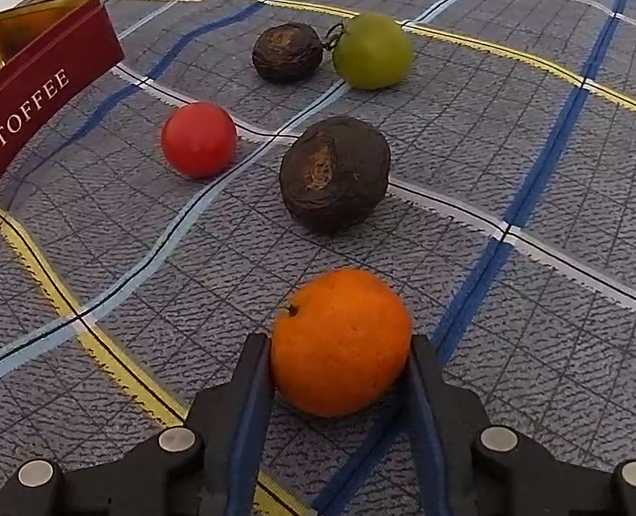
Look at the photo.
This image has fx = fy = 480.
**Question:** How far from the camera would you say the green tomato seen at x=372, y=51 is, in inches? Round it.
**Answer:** 7 inches.

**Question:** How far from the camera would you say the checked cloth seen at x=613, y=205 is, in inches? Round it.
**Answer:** 6 inches.

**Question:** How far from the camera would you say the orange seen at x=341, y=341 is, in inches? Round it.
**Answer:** 4 inches.

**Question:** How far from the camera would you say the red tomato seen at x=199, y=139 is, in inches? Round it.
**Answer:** 7 inches.

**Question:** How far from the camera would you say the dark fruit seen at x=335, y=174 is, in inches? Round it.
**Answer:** 6 inches.

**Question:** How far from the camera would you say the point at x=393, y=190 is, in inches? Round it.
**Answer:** 7 inches.

